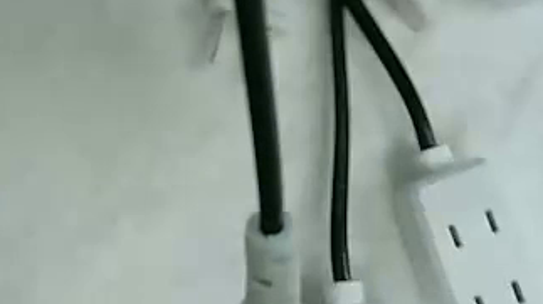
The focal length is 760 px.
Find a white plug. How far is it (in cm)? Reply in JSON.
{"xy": [464, 241], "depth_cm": 21.6}
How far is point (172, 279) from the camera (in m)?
0.224
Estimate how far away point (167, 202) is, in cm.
22.4
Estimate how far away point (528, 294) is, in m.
0.221
